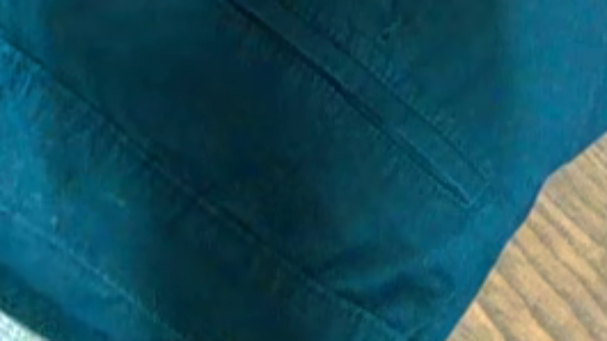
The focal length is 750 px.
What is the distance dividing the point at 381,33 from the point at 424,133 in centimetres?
4.0

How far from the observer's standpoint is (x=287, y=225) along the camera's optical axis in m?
0.256

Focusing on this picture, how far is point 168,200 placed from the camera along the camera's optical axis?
0.242 meters

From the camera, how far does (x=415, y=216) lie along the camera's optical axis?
27.3 centimetres

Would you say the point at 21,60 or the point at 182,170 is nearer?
the point at 21,60

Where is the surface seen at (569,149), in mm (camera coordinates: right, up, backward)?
(109, 9, -301)

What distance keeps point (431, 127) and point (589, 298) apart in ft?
0.462

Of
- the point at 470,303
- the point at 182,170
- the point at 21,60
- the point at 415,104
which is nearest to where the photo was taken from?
the point at 21,60

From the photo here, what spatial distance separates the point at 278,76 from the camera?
245 mm

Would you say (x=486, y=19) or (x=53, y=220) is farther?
(x=486, y=19)

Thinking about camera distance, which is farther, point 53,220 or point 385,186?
point 385,186

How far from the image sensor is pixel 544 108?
11.23 inches

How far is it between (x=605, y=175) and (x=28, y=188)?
0.850 feet

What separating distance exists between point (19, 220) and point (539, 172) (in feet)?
0.623

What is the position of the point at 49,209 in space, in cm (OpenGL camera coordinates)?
(-7.7, -1.1, -23.6)

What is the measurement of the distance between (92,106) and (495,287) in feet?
0.629

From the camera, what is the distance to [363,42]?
0.829ft

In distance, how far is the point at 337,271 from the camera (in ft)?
0.872

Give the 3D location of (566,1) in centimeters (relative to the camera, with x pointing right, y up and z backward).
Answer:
(10.5, 6.7, -28.5)

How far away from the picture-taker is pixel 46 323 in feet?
0.820

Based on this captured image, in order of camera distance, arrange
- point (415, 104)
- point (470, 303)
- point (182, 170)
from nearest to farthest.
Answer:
1. point (182, 170)
2. point (415, 104)
3. point (470, 303)

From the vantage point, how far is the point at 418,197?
0.271m

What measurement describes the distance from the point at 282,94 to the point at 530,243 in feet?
0.502
